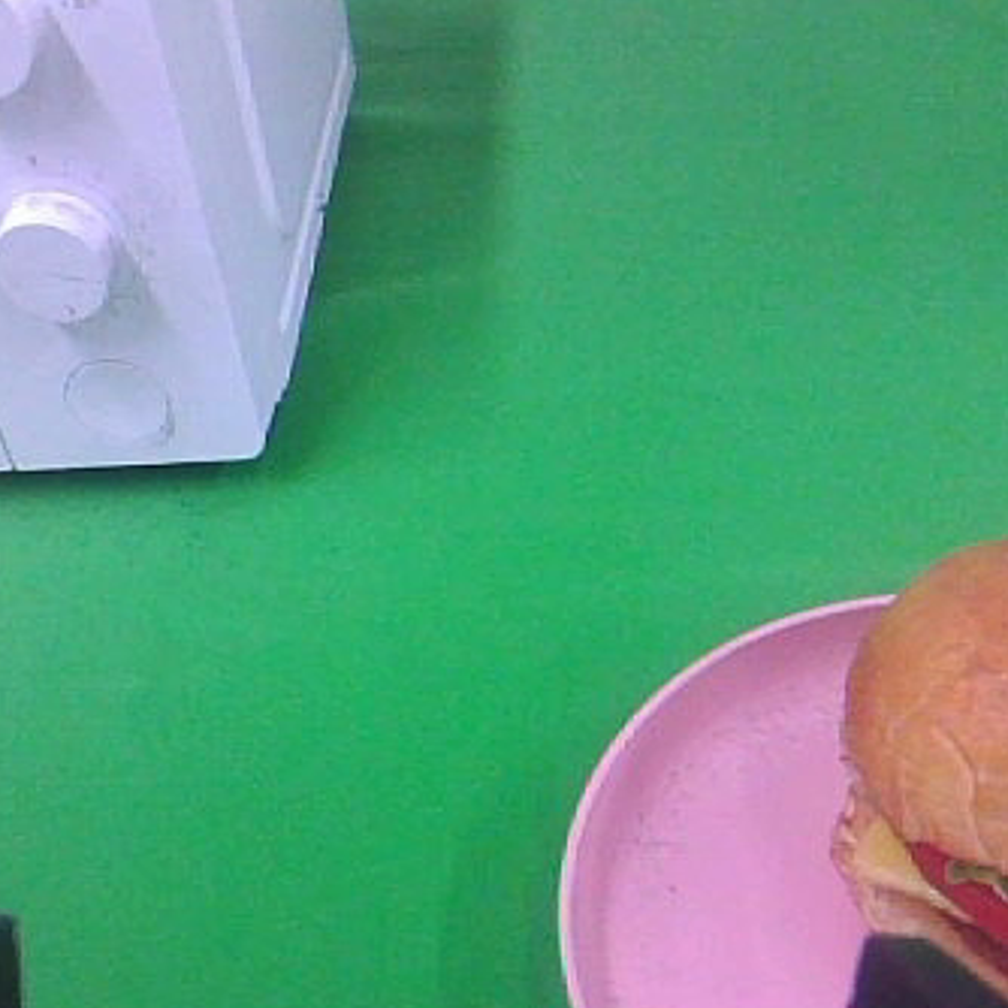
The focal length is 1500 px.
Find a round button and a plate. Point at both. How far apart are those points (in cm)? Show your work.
Round button: at (116, 396), depth: about 50.7 cm
Plate: at (710, 931), depth: about 39.2 cm
Gap in the image plane: about 23.8 cm
Depth gap = 50.7 - 39.2 = 11.5 cm
Distance = sqrt(gap in the image plane^2 + depth gap^2) = sqrt(23.8^2 + 11.5^2) = 26.4 cm
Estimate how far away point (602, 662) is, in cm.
46.3
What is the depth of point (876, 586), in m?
0.466
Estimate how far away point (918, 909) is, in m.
0.343
